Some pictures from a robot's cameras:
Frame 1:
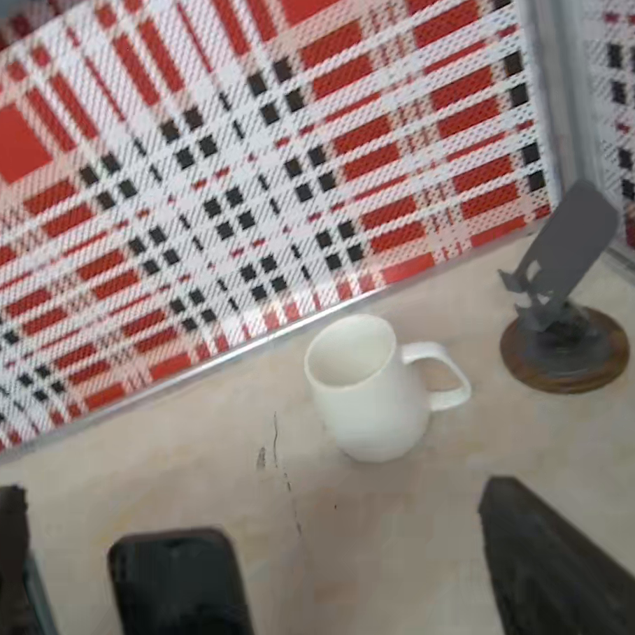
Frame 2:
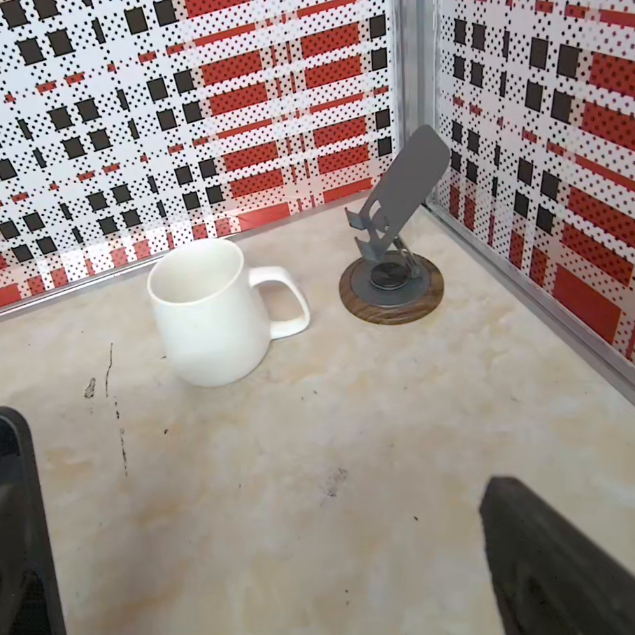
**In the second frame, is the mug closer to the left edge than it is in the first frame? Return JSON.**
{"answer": "yes"}

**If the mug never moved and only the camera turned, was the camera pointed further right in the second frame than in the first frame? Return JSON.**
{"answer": "yes"}

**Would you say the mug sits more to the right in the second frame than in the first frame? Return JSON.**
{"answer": "no"}

